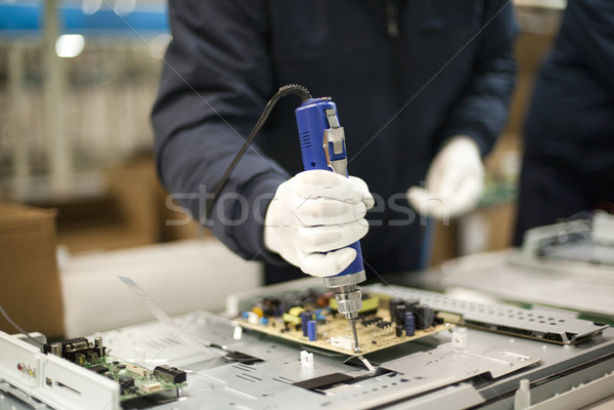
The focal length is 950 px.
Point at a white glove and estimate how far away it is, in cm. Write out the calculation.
Pixel: (317, 220)
Edge pixels: (281, 256), (361, 179)
Span in the image = sqrt((361 - 281)**2 + (256 - 179)**2) = 111 px
Actual span ~ 11.5 cm
Depth = focal length * actual span / span in the image = 950 * 11.5 / 111 = 98.4 cm
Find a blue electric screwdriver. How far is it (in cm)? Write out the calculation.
Pixel: (315, 156)
Edge pixels: (289, 86), (358, 351)
Span in the image = sqrt((358 - 289)**2 + (351 - 86)**2) = 274 px
Actual span ~ 28.1 cm
Depth = focal length * actual span / span in the image = 950 * 28.1 / 274 = 97.4 cm
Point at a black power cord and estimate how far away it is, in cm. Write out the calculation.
Pixel: (253, 134)
Edge pixels: (205, 216), (295, 84)
Span in the image = sqrt((295 - 205)**2 + (216 - 84)**2) = 160 px
Actual span ~ 18.2 cm
Depth = focal length * actual span / span in the image = 950 * 18.2 / 160 = 108.1 cm
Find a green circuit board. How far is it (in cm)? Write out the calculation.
Pixel: (118, 368)
Edge pixels: (45, 344), (179, 388)
Span in the image = sqrt((179 - 45)**2 + (388 - 344)**2) = 141 px
Actual span ~ 13.8 cm
Depth = focal length * actual span / span in the image = 950 * 13.8 / 141 = 93.0 cm
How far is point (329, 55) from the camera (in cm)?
131.2
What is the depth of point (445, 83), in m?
1.44
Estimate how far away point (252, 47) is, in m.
1.25
